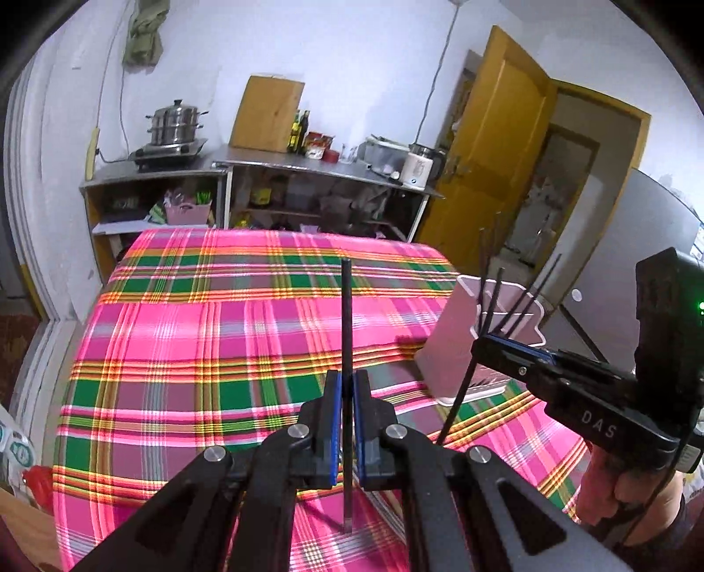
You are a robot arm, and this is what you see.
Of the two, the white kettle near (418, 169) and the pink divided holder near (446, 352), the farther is the white kettle.
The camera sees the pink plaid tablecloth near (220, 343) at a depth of 31 centimetres.
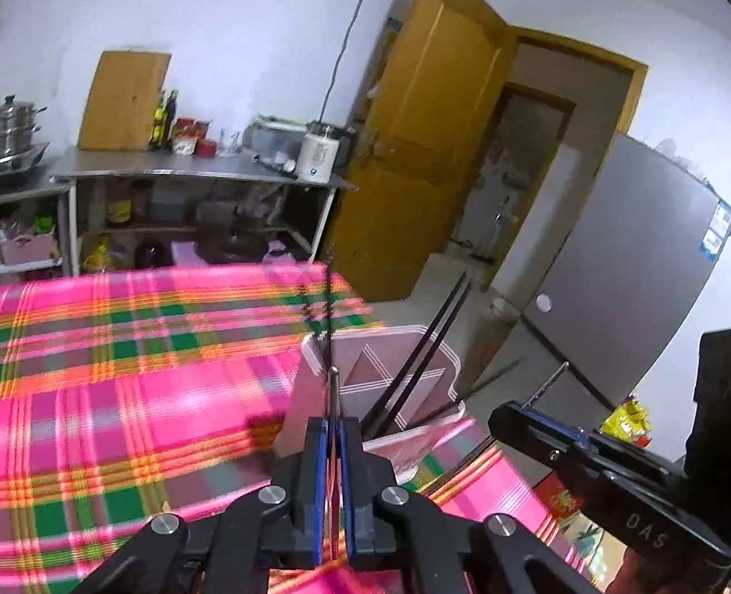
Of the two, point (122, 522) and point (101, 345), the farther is point (101, 345).
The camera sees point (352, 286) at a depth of 196 centimetres.
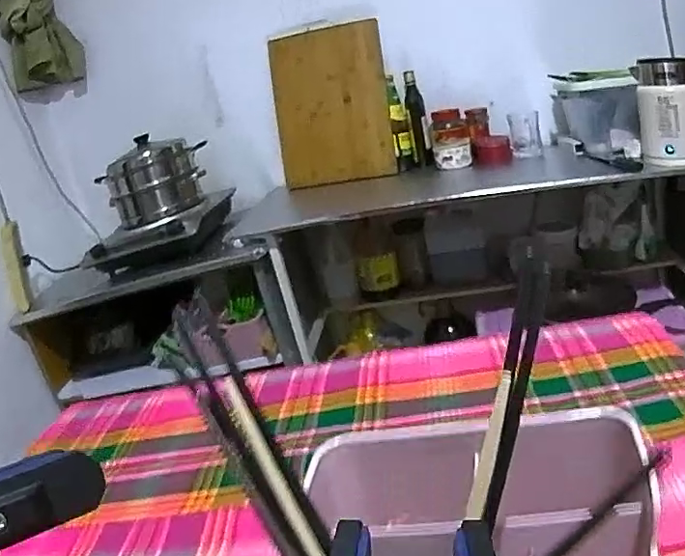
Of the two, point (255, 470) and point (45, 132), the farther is point (45, 132).
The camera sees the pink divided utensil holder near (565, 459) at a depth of 25 centimetres.
